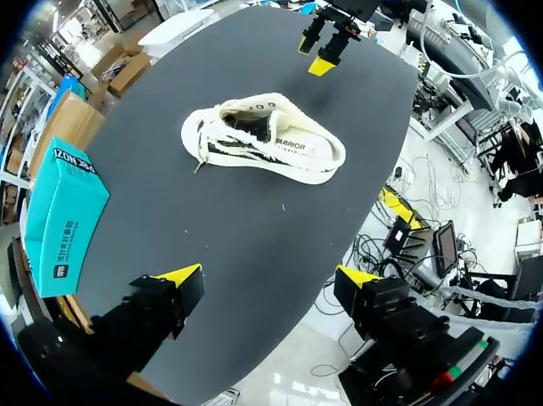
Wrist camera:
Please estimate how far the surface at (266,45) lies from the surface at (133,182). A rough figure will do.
47cm
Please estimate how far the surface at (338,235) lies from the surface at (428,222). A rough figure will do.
124cm
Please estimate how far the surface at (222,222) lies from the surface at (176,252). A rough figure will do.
10cm
